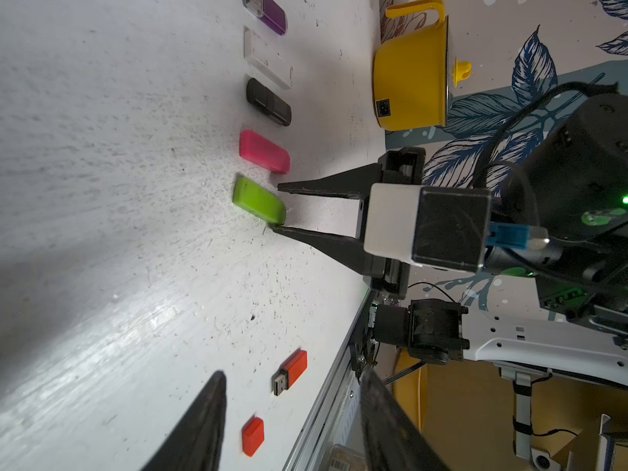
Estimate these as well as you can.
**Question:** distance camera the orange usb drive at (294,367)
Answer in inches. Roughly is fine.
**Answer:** 10

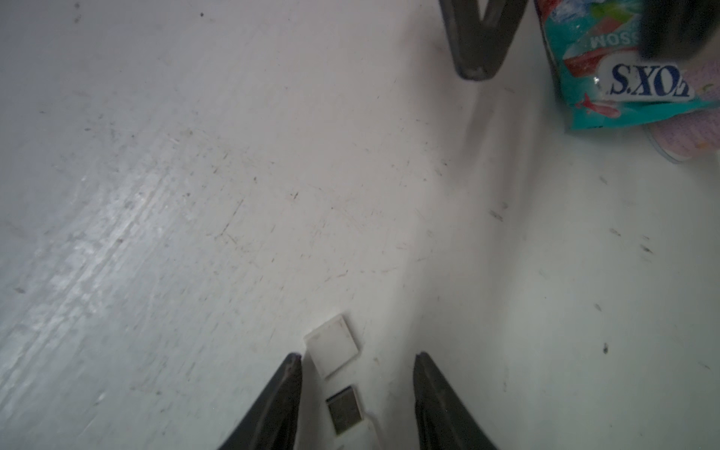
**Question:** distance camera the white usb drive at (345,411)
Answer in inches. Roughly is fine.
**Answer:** 4

